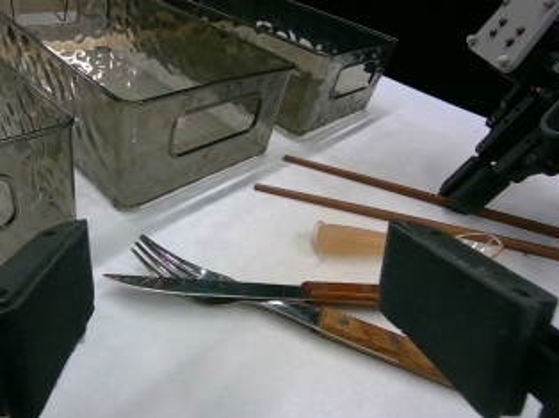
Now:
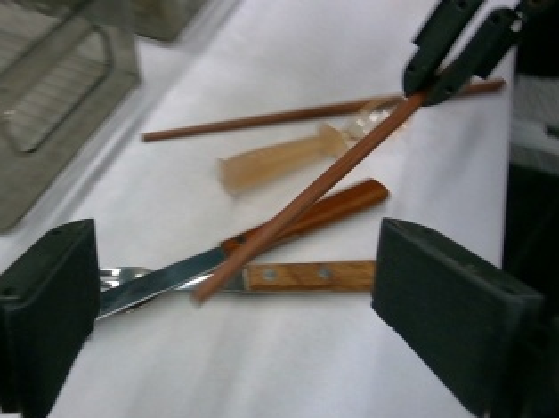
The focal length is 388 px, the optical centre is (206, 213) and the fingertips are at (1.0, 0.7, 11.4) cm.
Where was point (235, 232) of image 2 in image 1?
[318, 279]
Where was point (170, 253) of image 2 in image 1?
[253, 276]
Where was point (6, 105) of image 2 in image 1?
[182, 113]
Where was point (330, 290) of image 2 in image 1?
[396, 360]
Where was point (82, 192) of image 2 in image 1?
[193, 207]
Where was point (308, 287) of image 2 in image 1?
[376, 347]
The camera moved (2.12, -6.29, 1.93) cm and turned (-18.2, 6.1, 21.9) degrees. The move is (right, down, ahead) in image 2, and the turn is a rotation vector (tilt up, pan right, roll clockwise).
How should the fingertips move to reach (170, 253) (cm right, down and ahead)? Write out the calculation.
In image 1: (253, 276)
Lens distortion: small
With the camera's turn undone = (253, 276) rotated by (18.2, -6.1, -21.9) degrees = (209, 140)
Disparity in y = 140 - 253 = -113 px
Pixels from centre = 140 - 213 = -73 px
Depth = (focal length * move down - pixels from centre * move ahead) / disparity = (388 * (-6.29) - (-73) * 1.93) / (-113) = (-2440.52 - (-140.89)) / (-113) = -2299.63 / (-113) = 20.4 cm
Right of the camera = (x - centre x) * depth / focal length = (170 - 206) * 20.4 / 388 = -1.9 cm
Down from the camera = (y - centre y) * depth / focal length = (253 - 213) * 20.4 / 388 = 2.1 cm
Offset = (right, down, depth) - fingertips = (-1.9, 2.1, 20.4) - (1.0, 0.7, 11.4) = (-2.9, 1.4, 9.0) cm
Between the fingers? no
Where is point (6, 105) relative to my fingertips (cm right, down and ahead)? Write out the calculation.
In image 1: (182, 113)
Lens distortion: small
With the camera's turn undone = (182, 113) rotated by (18.2, -6.1, -21.9) degrees = (67, -7)
Disparity in y = -7 - 105 = -112 px
Pixels from centre = -7 - 213 = -220 px
Depth = (focal length * move down - pixels from centre * move ahead) / disparity = (388 * (-6.29) - (-220) * 1.93) / (-112) = (-2440.52 - (-424.6)) / (-112) = -2015.92 / (-112) = 18.0 cm
Right of the camera ≈ -9.4 cm
Down from the camera ≈ -5.1 cm
Offset = (right, down, depth) - fingertips = (-9.4, -5.1, 18.0) - (1.0, 0.7, 11.4) = (-10.4, -5.8, 6.6) cm
Between the fingers? no
